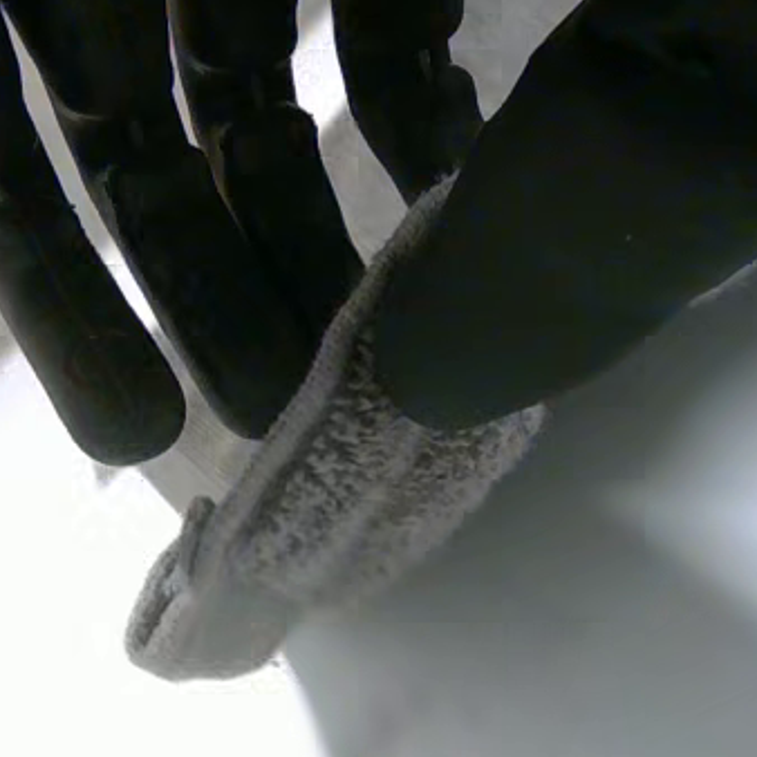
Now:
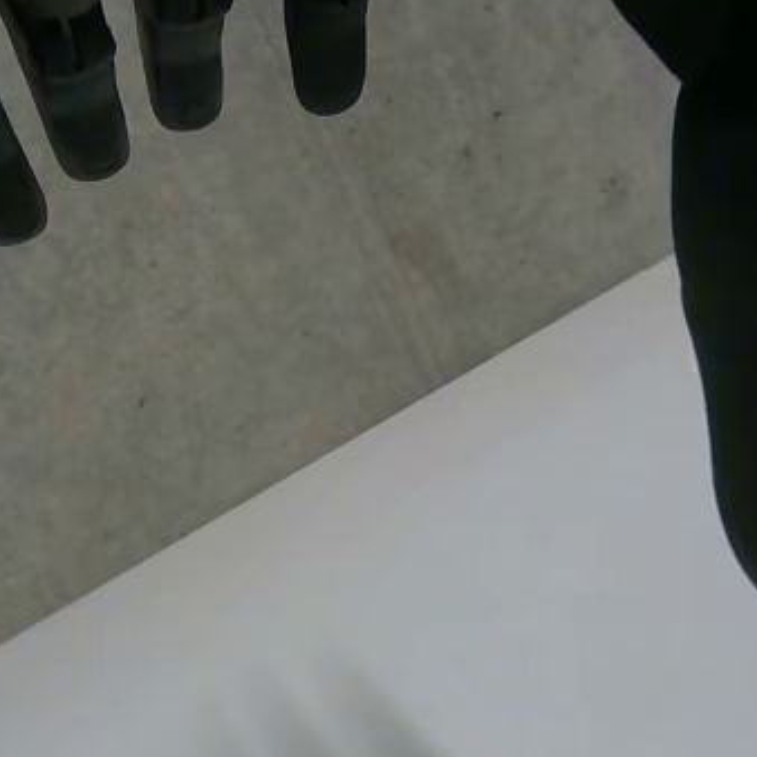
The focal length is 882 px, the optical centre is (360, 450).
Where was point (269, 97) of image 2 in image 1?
out of view
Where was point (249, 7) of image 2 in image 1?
out of view
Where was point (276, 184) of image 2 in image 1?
out of view
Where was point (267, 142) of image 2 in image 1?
out of view
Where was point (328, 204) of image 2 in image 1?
out of view
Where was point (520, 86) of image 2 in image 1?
out of view
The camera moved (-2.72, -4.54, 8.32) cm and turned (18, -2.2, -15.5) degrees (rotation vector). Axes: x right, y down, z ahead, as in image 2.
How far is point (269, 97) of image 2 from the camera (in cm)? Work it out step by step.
Match in image 1: out of view, so can't triangulate
Depth by eye ~ 61.9 cm
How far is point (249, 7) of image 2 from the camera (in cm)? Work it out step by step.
Match in image 1: out of view, so can't triangulate
Depth by eye ~ 60.5 cm
